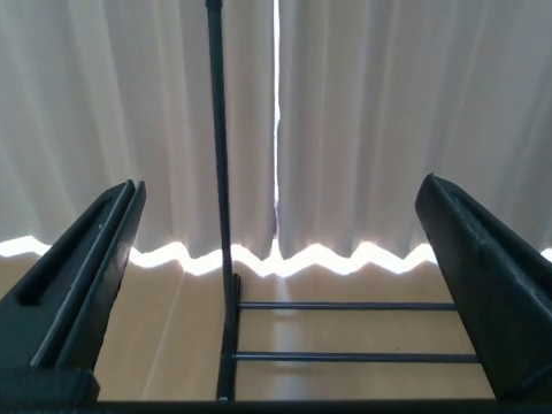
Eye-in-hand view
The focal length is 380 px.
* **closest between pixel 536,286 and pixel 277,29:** pixel 536,286
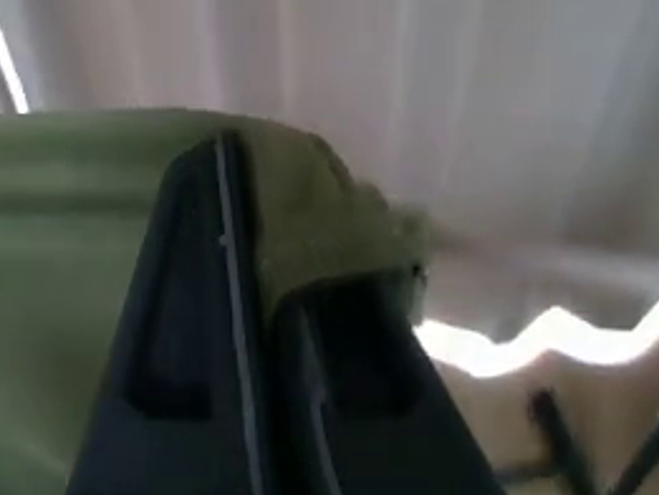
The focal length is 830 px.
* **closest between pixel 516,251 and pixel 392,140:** pixel 392,140
